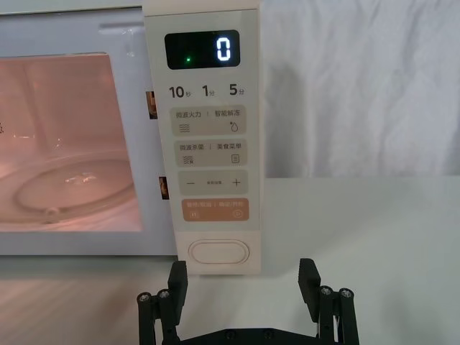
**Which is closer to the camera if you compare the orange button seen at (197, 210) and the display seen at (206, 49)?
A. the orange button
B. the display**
B

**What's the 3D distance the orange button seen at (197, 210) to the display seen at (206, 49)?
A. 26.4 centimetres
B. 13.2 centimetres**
B

